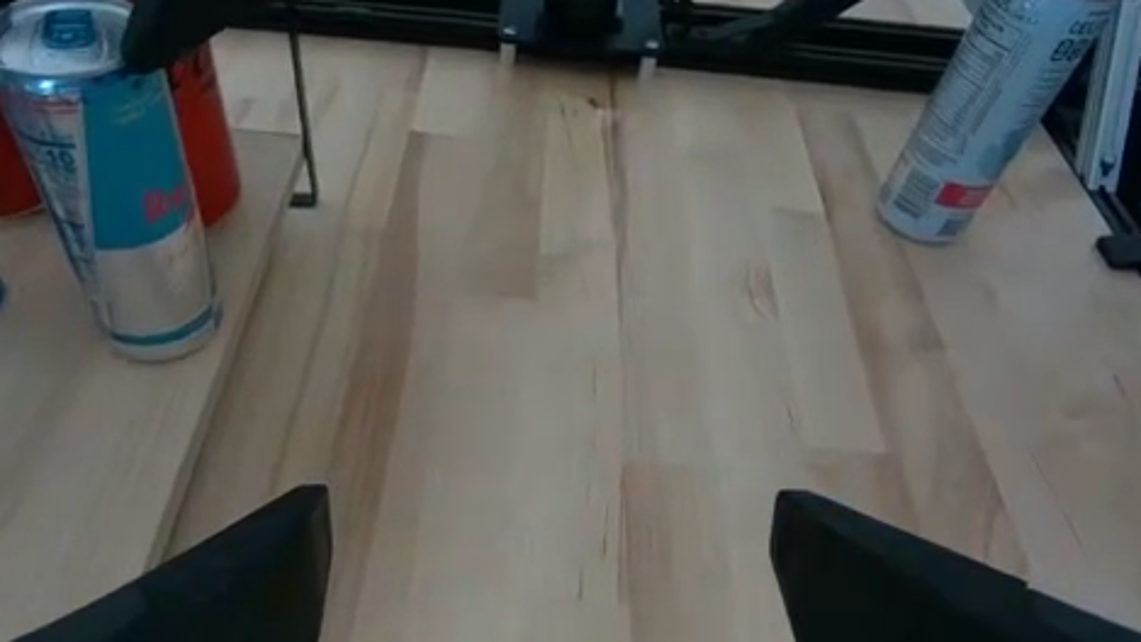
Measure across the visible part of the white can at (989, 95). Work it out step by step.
Real size ≈ 5.7 cm
Opposite edges: (950, 68), (1035, 128)
Size in the image = √((1035 - 950)² + (128 - 68)²) = 104 px
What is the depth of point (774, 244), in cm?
48.8
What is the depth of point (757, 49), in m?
0.605
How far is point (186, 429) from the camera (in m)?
0.320
